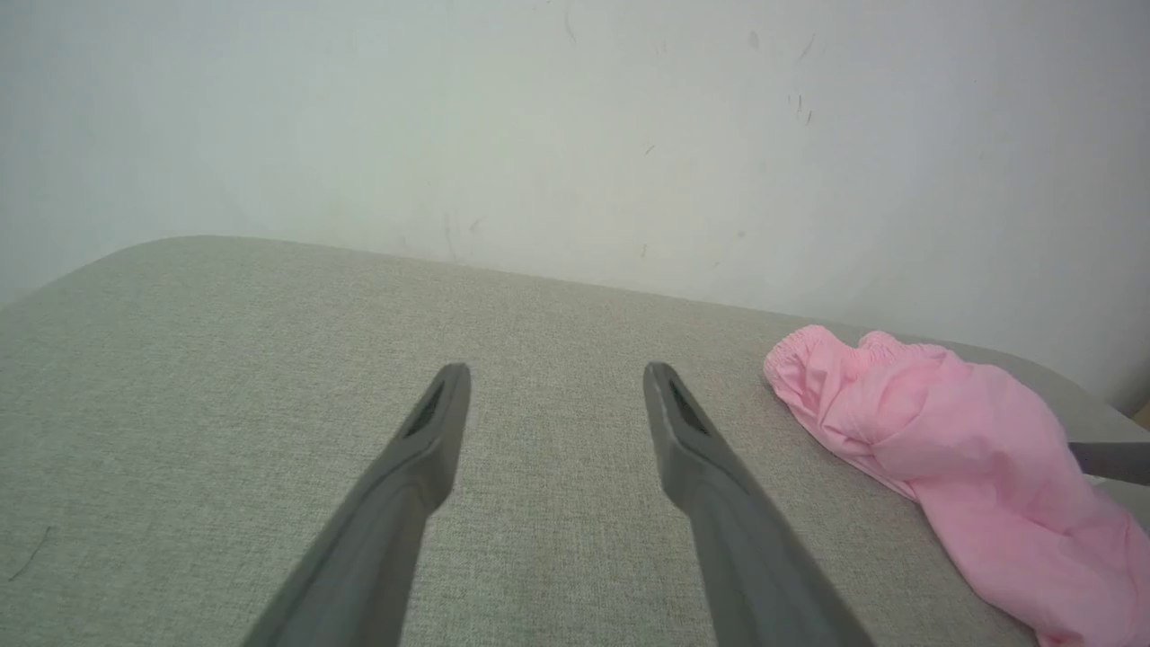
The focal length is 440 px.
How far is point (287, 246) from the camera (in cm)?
43.4
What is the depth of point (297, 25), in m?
0.457
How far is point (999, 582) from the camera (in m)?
0.204
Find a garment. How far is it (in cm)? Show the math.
Position in the image: (924, 416)
Opposite edges: (932, 527), (1046, 407)
Size in pixels = sqrt((1046 - 932)^2 + (527 - 407)^2) = 166 px
Physical size: about 8.8 cm
Depth = focal length * physical size / size in pixels = 440 * 8.8 / 166 = 23.3 cm
